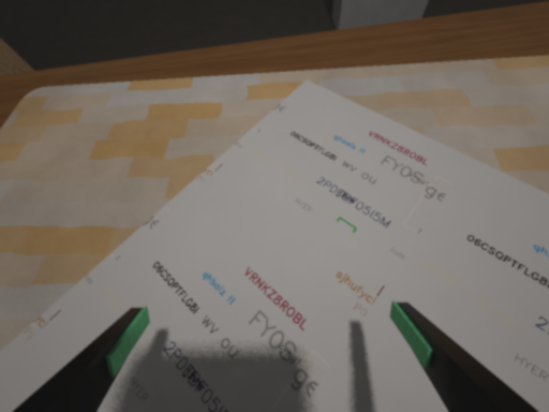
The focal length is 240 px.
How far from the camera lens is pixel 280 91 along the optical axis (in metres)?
0.180

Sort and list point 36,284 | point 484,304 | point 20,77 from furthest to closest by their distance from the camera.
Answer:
point 20,77, point 36,284, point 484,304

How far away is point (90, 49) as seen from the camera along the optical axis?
1.452m

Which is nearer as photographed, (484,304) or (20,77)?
(484,304)

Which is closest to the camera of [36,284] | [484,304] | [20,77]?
[484,304]

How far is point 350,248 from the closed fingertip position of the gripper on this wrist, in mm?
60

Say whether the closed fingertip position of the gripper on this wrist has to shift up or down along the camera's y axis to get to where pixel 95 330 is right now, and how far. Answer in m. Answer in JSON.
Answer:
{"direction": "down", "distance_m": 0.025}

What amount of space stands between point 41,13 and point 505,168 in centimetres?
277.7

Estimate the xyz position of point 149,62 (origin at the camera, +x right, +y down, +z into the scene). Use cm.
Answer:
(-11.1, -12.7, 21.4)

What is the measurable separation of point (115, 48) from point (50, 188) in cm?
176.6

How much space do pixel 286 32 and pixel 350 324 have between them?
1.602 meters

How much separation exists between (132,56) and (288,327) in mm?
1769

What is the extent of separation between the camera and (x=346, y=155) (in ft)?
0.489

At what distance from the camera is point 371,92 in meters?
0.171

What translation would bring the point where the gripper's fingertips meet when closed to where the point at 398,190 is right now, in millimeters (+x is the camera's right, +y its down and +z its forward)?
(71, -44, 54)

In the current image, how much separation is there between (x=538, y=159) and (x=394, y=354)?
0.452 ft

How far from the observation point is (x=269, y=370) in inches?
4.06

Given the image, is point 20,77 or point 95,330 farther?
point 20,77

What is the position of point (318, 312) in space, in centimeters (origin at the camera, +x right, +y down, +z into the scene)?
(2.1, 4.9, 11.1)

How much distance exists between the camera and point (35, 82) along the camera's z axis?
8.53 inches

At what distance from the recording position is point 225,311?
0.115 metres

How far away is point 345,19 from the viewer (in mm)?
1220

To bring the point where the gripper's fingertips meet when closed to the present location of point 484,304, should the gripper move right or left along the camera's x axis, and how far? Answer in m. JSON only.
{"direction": "right", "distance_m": 0.094}

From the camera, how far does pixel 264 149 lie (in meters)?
0.157

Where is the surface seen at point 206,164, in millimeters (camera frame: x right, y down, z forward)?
(-44, -27, 156)

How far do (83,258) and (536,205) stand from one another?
0.804ft
